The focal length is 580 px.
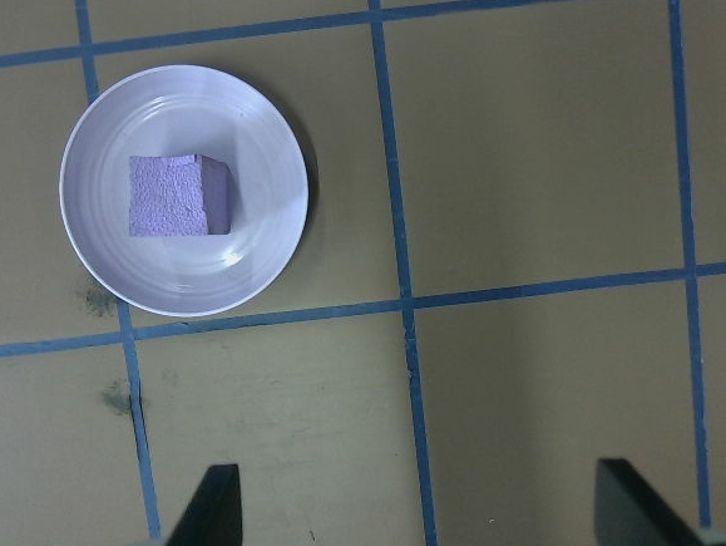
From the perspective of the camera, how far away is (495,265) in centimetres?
48.6

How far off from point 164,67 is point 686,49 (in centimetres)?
42.1

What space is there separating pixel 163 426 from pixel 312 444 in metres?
0.130

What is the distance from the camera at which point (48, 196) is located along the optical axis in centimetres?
49.0

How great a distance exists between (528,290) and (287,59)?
0.277m

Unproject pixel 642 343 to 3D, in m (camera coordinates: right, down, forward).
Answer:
(0.237, 0.060, 0.489)

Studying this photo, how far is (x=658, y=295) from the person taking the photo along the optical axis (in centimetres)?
48.5

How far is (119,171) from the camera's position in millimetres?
481

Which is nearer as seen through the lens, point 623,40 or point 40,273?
point 623,40

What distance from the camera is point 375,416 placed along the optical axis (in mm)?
501

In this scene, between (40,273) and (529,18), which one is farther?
(40,273)

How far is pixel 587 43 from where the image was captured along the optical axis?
467mm

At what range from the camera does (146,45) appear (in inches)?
18.76

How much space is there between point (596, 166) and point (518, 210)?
0.073 metres

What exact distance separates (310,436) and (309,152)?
0.793 ft

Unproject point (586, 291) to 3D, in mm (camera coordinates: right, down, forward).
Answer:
(188, 16, 486)

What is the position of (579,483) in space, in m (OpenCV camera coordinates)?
(0.188, 0.182, 0.502)

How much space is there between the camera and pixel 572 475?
0.501 metres

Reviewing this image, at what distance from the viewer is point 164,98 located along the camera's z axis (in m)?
0.470

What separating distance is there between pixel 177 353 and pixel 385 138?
0.832ft
